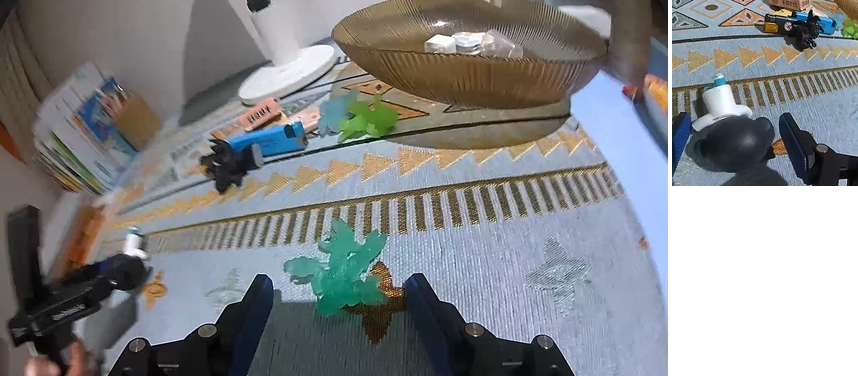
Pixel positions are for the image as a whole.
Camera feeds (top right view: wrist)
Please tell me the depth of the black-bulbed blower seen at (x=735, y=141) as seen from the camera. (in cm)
9.2 cm

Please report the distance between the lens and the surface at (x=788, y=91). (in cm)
16.0 cm

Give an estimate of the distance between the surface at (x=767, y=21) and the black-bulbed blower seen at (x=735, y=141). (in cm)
15.0 cm

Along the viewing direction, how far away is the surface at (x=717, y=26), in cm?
17.7 cm

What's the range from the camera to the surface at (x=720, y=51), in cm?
16.1 cm

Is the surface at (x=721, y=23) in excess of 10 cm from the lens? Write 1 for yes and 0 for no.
1

